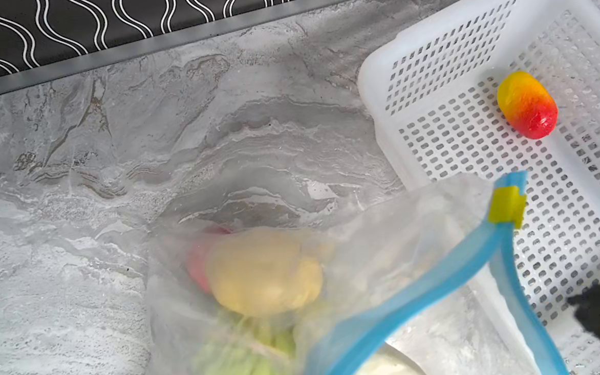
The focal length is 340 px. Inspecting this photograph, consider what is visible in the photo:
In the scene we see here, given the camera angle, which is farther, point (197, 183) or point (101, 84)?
point (101, 84)

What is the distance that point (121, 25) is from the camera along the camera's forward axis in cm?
44.0

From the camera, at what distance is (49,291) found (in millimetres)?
347

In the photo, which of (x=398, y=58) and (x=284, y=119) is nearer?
(x=398, y=58)

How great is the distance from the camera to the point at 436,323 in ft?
1.16

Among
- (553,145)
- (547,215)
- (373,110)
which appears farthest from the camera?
(553,145)

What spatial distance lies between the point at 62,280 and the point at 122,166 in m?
0.12

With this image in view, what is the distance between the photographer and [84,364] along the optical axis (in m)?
0.33

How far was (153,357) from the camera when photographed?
0.33 meters

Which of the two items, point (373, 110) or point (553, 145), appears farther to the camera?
point (553, 145)

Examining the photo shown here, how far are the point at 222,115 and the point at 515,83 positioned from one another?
34.1 cm

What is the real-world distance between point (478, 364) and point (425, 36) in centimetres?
31.3

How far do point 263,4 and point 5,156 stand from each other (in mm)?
352

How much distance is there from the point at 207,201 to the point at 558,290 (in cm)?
39.5

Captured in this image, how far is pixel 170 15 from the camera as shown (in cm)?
45.0

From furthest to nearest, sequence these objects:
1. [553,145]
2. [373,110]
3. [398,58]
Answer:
[553,145]
[398,58]
[373,110]

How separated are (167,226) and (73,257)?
9.6 cm

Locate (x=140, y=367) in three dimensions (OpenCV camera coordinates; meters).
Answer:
(-0.155, 0.164, 0.330)

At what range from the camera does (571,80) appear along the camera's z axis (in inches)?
14.88

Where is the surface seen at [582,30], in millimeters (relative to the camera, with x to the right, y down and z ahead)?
(295, -152, 354)

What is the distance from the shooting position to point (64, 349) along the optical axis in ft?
1.09

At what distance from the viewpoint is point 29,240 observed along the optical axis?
36.1cm

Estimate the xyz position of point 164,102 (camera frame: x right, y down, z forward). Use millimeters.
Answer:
(-158, -92, 413)
